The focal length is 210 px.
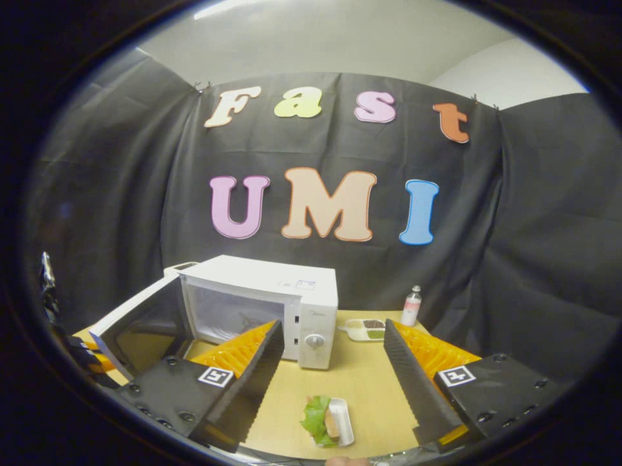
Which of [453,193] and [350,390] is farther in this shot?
[453,193]

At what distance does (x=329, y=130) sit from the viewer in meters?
0.78

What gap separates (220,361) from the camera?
8.1cm

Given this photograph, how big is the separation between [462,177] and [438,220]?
276 millimetres

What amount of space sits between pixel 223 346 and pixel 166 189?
1.04 meters

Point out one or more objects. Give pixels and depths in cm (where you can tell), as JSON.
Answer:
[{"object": "small divided dish", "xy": [365, 329], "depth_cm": 68.5}, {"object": "sandwich", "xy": [326, 422]}, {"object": "door", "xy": [144, 323]}, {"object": "oven", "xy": [264, 310], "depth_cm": 61.9}, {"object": "small bottle", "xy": [411, 305], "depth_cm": 69.2}]

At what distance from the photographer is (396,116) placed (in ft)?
2.40

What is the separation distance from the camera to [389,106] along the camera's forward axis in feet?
2.39

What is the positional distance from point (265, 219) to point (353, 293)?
1.717 feet

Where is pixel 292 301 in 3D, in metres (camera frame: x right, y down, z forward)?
(-0.046, 0.177, 0.451)

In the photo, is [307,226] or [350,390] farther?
[307,226]

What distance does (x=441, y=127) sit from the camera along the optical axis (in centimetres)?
69.5

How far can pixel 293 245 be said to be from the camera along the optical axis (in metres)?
0.86

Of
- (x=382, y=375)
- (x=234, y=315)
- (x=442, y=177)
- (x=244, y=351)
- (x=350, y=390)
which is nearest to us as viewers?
(x=244, y=351)

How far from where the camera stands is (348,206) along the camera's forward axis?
0.81m

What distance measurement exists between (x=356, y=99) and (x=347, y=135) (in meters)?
0.23

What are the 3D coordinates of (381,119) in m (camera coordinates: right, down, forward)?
(0.295, -0.578, 0.746)

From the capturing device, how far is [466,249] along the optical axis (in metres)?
0.77
